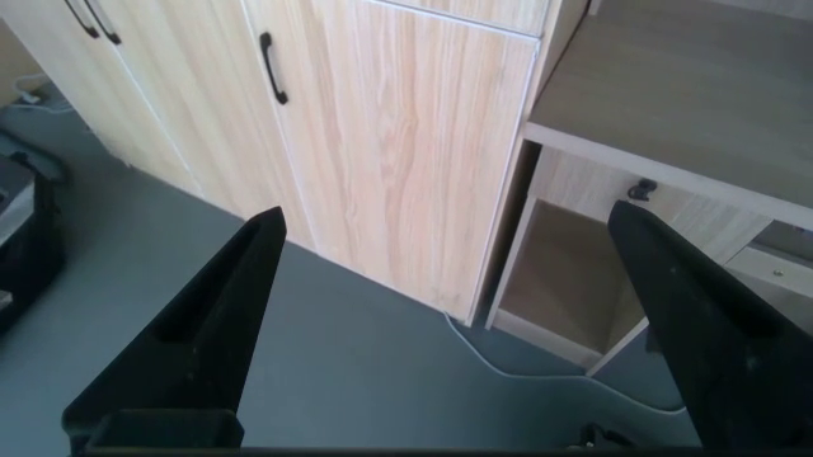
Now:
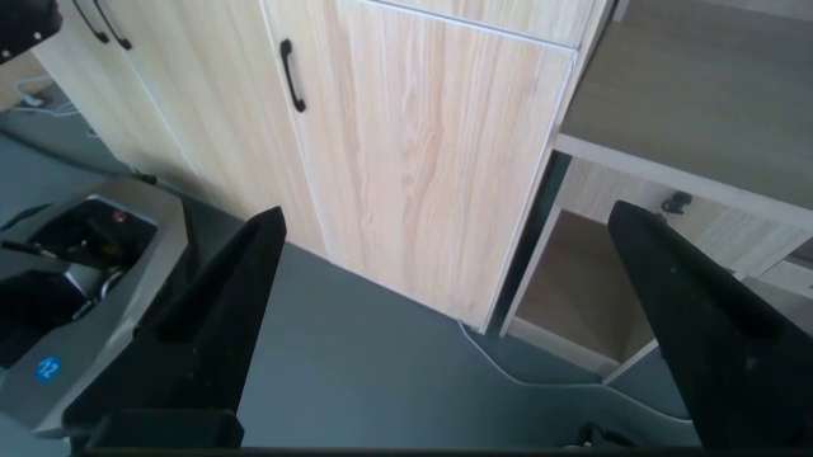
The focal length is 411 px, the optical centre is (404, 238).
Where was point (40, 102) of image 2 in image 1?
[37, 99]
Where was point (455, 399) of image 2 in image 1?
[440, 390]
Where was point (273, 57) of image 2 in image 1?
[254, 50]
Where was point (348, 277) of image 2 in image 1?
[337, 271]
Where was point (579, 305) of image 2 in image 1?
[563, 297]
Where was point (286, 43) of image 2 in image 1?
[265, 36]
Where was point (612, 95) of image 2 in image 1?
[583, 86]
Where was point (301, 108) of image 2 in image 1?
[283, 100]
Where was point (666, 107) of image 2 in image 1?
[634, 97]
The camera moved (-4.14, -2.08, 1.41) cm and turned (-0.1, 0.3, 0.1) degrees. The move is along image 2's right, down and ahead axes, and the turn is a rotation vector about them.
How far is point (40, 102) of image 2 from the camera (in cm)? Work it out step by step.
Same point in image 1: (37, 99)
Lens distortion: small
Without the rotation = (37, 99) rotated by (0.1, -0.3, -0.1) degrees = (33, 98)
Disparity in x = 33 − 40 = -7 px, too small to triangulate
Depth by eye ≈ 157.7 cm
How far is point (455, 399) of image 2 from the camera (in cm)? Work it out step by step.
Same point in image 1: (440, 390)
Lens distortion: small
Without the rotation = (440, 390) rotated by (0.1, -0.3, -0.1) degrees = (438, 389)
Disparity in x = 438 − 455 = -17 px
Pixels from centre = 438 − 404 = 34 px
Depth = (focal length × move right − pixels from centre × move ahead) / disparity = (411 × (-4.14) − 34 × 1.41) / (-17) = (-1701.54 − 47.94) / (-17) = -1749.48 / (-17) = 102.9 cm
